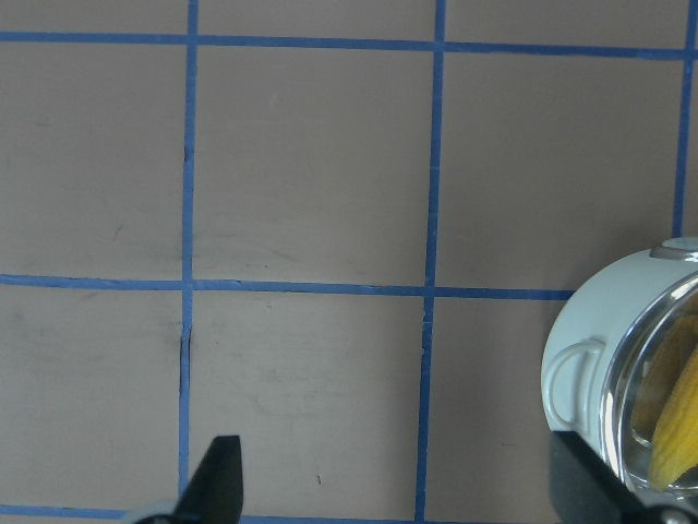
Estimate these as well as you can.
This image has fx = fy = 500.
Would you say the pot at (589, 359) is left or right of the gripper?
right

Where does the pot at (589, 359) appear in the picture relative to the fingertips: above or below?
above

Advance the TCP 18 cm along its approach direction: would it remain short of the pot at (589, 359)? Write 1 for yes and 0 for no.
1

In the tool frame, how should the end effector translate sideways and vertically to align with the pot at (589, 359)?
right: 17.1 cm and down: 4.0 cm

